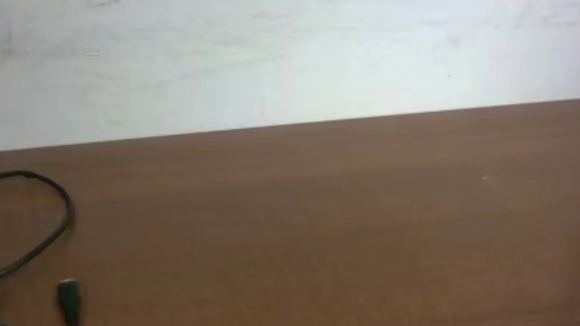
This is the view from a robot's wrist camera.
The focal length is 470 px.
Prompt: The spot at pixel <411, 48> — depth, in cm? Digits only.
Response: 64.6

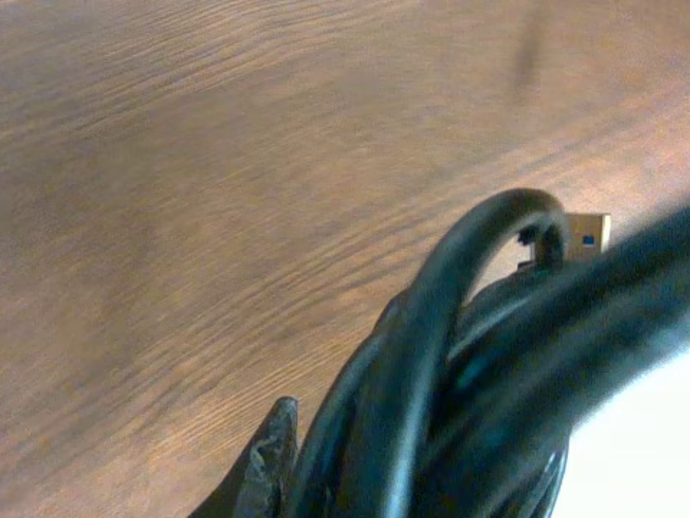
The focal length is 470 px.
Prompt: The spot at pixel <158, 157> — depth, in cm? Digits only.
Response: 28.6

